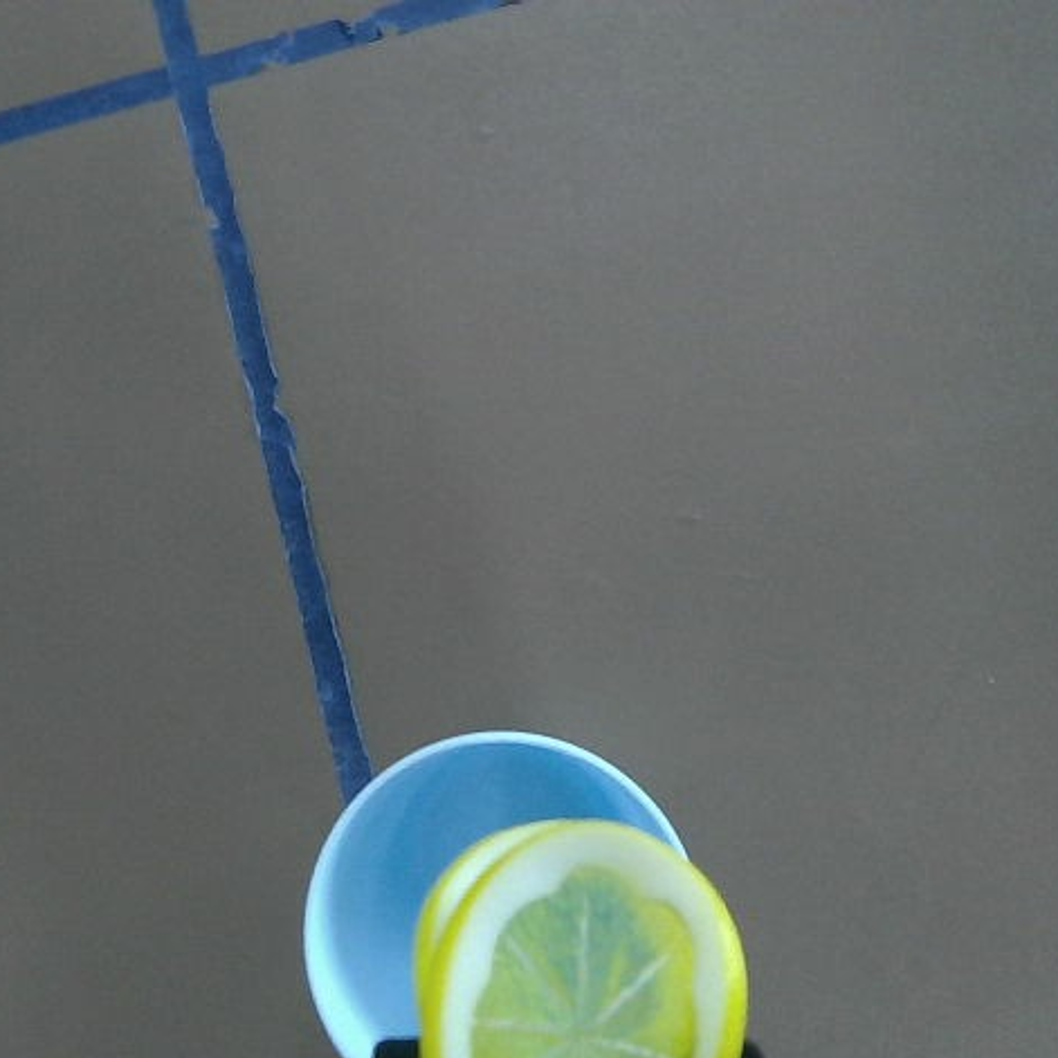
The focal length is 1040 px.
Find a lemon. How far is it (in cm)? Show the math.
Position in the image: (578, 953)
Opposite edges: (416, 949), (740, 949)
Apparent span = 740 - 416 = 324 px
Physical span: about 4.5 cm
Distance from the camera = focal length * physical span / apparent span = 1040 * 4.5 / 324 = 14.4 cm
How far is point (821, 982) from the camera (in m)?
0.279
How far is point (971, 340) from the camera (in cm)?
29.1
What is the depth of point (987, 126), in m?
0.296
